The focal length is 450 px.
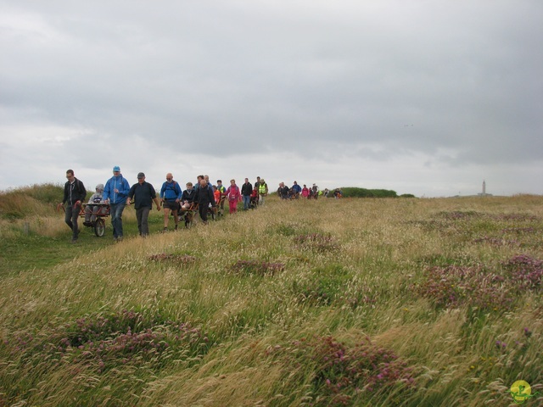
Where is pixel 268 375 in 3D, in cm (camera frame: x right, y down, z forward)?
(-2, 137, 355)

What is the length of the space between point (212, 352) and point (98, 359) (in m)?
0.98

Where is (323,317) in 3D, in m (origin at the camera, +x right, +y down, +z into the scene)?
(0.57, 1.24, 4.85)

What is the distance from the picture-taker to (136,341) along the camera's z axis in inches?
163

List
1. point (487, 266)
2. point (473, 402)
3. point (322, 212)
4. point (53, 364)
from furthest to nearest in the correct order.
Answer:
point (322, 212)
point (487, 266)
point (53, 364)
point (473, 402)

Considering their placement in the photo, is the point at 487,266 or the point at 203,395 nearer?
the point at 203,395

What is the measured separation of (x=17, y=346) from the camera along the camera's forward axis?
3.91 m

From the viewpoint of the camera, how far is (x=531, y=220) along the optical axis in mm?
16125

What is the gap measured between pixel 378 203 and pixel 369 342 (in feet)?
98.6

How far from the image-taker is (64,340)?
414 centimetres

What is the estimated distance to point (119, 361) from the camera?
390 centimetres

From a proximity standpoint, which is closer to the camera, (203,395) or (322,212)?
(203,395)

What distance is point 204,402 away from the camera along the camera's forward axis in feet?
10.6

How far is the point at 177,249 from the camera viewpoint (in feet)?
31.1

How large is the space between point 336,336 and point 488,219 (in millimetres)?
14342

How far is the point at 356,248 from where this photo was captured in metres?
8.84

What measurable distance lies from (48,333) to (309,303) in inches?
112

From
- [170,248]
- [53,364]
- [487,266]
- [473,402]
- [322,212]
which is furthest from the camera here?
[322,212]

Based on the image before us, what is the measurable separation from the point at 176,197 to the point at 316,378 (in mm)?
14003

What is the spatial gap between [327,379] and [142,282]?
3.41m

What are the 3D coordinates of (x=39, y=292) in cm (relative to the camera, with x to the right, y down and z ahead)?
(-285, 110, 547)

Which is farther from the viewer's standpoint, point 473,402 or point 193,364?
point 193,364

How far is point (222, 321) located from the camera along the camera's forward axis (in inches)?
184
